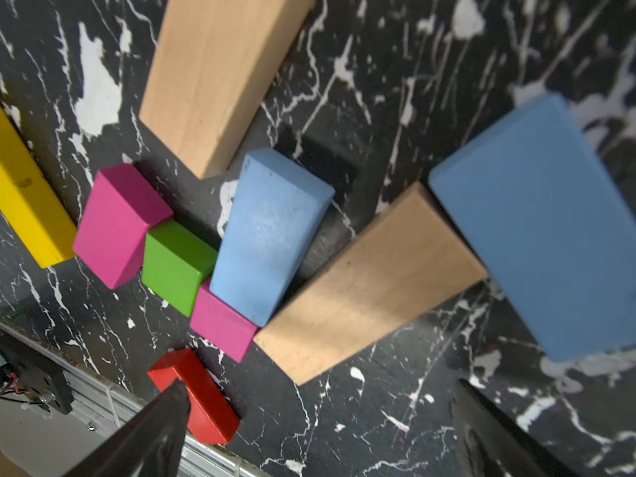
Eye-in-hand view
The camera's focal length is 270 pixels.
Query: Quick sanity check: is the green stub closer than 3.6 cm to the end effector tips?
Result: No.
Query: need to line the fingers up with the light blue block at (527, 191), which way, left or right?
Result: Right.
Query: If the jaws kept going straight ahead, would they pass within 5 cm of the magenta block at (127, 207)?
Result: No.
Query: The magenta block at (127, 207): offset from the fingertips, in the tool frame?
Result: Left: 8.3 cm, up: 4.9 cm, forward: 4.4 cm.
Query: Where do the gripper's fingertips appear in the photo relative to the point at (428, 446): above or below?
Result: Above.
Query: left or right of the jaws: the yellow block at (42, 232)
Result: Left.
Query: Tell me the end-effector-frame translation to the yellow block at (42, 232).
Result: Left: 15.2 cm, up: 2.8 cm, forward: 6.7 cm.
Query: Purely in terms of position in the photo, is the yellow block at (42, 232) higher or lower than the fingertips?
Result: Higher.
